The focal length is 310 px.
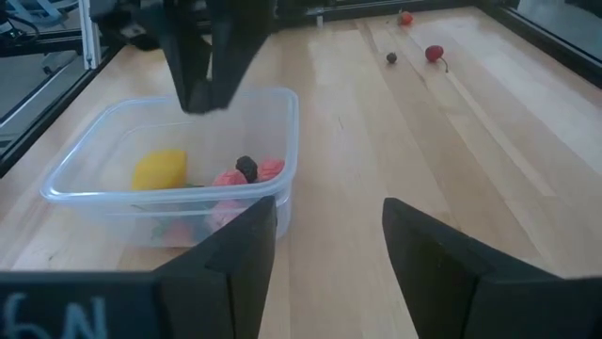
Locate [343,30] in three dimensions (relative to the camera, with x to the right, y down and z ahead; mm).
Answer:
(76, -255, 555)

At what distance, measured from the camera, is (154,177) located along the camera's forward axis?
0.273 m

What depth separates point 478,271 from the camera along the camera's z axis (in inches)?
2.31

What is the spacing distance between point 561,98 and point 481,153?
0.150m

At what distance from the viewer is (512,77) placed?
390mm

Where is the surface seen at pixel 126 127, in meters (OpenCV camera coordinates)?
(-0.161, -0.040, 0.279)

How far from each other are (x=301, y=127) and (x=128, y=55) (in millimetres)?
427

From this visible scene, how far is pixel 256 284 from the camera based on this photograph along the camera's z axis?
3.28 inches

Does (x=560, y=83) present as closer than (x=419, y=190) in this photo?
No

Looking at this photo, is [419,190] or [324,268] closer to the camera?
[324,268]

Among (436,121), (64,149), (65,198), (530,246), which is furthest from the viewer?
(64,149)

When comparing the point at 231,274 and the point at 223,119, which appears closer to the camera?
the point at 231,274

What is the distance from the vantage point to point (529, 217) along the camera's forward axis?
0.241m

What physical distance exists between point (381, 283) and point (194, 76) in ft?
0.648

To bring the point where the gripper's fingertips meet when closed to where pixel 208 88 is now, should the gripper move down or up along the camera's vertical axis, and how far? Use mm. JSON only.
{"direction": "up", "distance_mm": 74}

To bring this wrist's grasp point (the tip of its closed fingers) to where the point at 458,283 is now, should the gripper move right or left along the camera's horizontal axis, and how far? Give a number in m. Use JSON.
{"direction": "right", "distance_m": 0.022}

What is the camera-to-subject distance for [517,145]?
0.984ft

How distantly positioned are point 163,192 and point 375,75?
1.103 feet

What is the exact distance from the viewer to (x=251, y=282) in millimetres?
78

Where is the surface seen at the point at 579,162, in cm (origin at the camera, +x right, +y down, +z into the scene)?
(25.3, -0.8, 27.6)

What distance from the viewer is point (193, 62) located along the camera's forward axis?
222 mm

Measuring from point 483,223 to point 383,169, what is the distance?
0.095 metres

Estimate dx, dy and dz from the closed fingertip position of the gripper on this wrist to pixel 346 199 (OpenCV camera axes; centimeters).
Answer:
(2.9, 0.6, 16.3)

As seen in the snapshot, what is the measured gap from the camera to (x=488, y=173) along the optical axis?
0.277 metres

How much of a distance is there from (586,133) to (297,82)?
329mm

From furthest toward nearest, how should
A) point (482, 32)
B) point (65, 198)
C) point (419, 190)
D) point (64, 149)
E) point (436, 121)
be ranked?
point (482, 32), point (64, 149), point (436, 121), point (419, 190), point (65, 198)

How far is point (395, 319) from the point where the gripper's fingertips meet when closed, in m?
0.126
